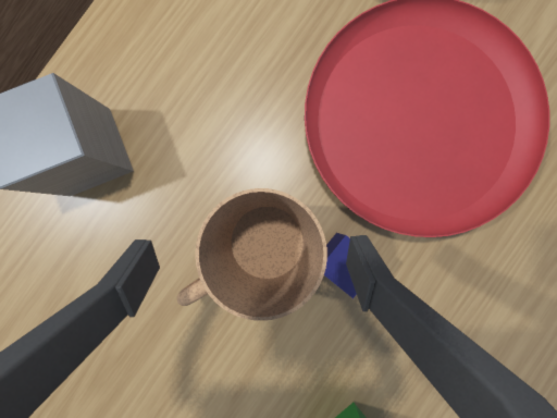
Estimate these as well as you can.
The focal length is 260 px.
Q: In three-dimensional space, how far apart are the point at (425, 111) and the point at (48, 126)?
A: 28 cm
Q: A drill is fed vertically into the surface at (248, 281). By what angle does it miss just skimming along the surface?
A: 6 deg
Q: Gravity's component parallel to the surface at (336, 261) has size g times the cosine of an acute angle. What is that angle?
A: 90 deg
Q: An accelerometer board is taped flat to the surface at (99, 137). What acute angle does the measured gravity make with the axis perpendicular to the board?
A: 90 deg
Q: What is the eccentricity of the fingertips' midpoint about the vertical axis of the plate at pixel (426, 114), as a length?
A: 16 cm
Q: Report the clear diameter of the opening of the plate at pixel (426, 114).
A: 19 cm
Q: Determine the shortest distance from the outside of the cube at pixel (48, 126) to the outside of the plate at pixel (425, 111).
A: 15 cm
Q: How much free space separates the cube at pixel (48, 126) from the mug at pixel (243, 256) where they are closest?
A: 9 cm
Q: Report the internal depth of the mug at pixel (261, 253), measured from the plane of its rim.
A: 7 cm
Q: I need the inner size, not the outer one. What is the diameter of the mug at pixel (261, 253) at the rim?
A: 7 cm
